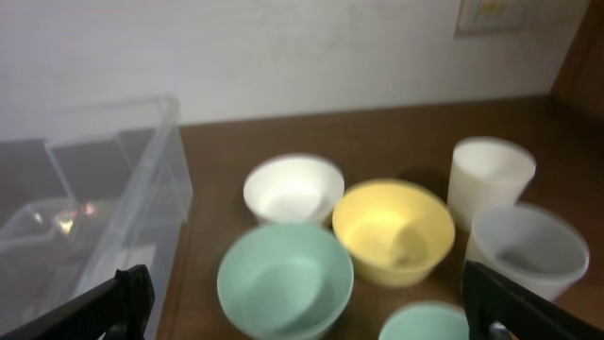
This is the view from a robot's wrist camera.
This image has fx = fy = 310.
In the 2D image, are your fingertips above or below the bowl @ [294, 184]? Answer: below
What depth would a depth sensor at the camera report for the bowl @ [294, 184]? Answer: about 42.2 centimetres
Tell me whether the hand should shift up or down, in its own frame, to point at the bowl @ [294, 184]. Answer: down
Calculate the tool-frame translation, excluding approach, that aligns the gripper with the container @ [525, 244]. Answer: 20.0 centimetres right, 10.1 centimetres down
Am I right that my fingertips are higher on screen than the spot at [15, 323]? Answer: yes
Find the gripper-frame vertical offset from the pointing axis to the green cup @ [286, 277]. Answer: 16.0 centimetres down
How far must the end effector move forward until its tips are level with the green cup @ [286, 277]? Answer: about 16.8 centimetres
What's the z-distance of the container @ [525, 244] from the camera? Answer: about 26.9 centimetres
